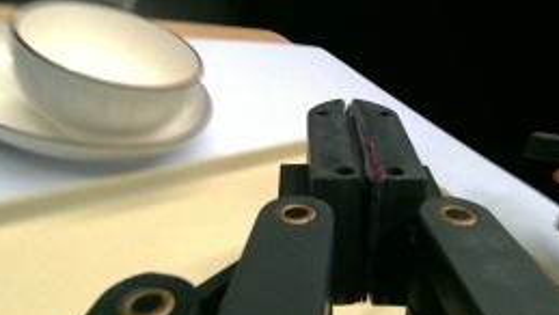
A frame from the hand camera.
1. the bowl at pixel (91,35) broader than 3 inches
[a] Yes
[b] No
[a]
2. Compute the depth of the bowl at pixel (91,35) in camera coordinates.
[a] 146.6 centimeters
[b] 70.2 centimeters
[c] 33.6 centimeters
[c]
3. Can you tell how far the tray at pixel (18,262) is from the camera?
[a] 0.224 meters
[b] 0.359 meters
[a]
